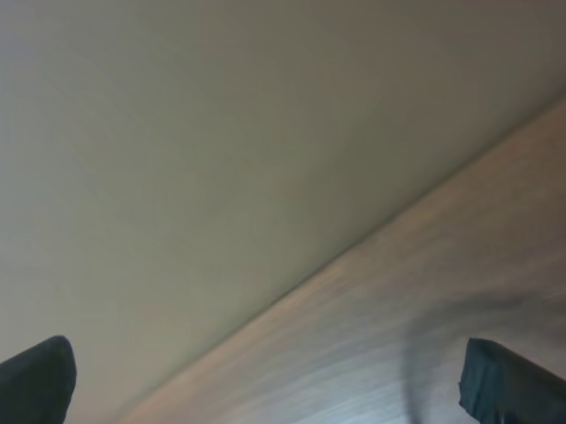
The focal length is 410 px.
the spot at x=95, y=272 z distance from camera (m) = 0.429
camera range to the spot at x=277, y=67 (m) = 0.272
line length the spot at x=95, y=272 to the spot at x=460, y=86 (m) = 0.386
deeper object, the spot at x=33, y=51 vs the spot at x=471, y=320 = spot at x=471, y=320
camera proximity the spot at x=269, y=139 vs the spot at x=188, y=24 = spot at x=188, y=24
